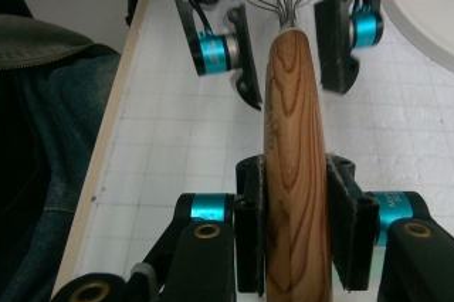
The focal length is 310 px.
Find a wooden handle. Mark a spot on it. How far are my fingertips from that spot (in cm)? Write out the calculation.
Where the fingertips would meet: pixel (285, 187), depth ≈ 11.2 cm
Wooden handle: pixel (300, 272), depth ≈ 7.8 cm
Forward = object depth − fingertip depth = 7.8 − 11.2 = -3.4 cm
Right of the fingertips ≈ 0.1 cm
Down from the fingertips ≈ 2.0 cm
Distance = √(forward² + right² + down²) = √((-3.4)² + 0.1² + 2.0²) = 3.9 cm
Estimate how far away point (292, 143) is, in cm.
8.6
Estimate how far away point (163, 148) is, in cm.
19.1
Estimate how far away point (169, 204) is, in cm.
17.6
